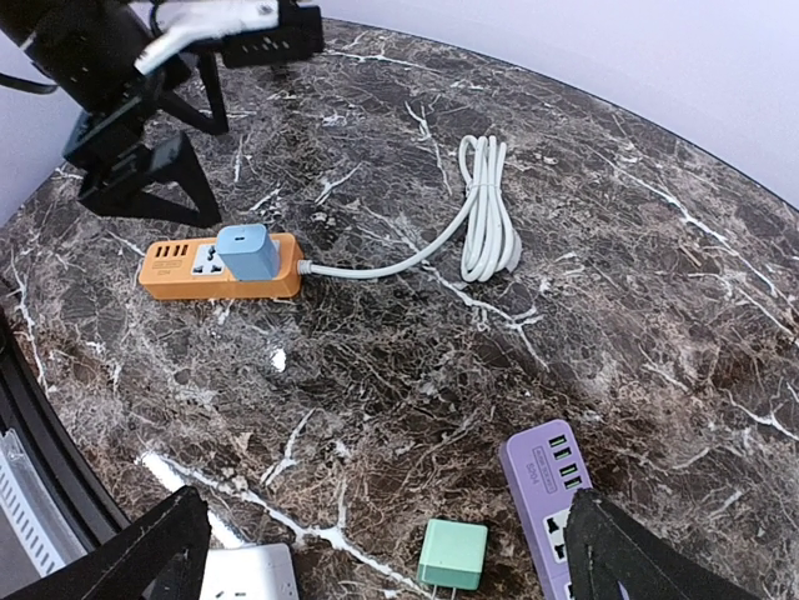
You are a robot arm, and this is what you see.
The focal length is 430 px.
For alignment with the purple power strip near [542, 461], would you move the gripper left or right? right
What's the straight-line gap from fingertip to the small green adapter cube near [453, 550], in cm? 18.8 cm
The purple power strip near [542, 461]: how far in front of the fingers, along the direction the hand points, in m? 0.127 m
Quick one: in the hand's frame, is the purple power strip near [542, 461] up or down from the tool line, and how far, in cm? down by 12.1 cm
